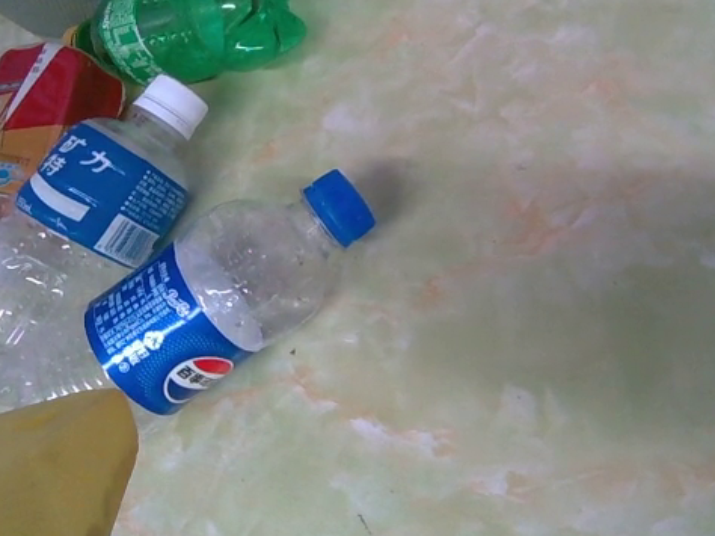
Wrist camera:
Lining my fingers up with the green bottle at <192, 21> takes a sideways move of 4 inches to the left.
Only counting the approach direction, the orange-red bottle at <24, 127> is forward of the fingertip plane by 8 inches.
To grasp the orange-red bottle at <24, 127>, the jaws have to slide left.
Seen from the hand camera, aiming at the green bottle at <192, 21> calls for a shift up.
